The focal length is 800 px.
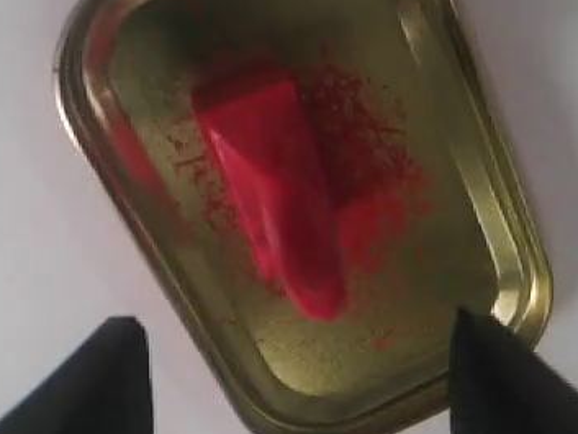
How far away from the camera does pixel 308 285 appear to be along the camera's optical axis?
0.464 feet

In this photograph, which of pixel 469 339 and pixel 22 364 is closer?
pixel 469 339

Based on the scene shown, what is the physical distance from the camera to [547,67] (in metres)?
0.186

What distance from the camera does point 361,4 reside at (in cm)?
17.1

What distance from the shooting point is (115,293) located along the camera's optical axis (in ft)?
0.614

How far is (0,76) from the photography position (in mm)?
164

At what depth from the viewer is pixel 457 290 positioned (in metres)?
0.204

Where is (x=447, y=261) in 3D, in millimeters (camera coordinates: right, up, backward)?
(39, -11, -200)

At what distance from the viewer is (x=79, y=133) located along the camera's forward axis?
0.544ft

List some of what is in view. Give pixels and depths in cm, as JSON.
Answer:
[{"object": "red stamp", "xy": [270, 192], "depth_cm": 14.7}, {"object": "gold tin lid", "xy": [454, 113], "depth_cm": 18.4}]

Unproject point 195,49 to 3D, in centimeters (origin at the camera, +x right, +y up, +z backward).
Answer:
(-2.0, 3.5, -16.8)

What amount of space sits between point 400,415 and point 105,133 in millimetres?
105

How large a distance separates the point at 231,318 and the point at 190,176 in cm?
3.8

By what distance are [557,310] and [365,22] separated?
0.309ft

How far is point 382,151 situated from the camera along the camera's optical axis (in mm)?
186

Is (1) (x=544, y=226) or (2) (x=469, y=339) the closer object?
(2) (x=469, y=339)

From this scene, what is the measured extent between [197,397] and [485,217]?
84 mm
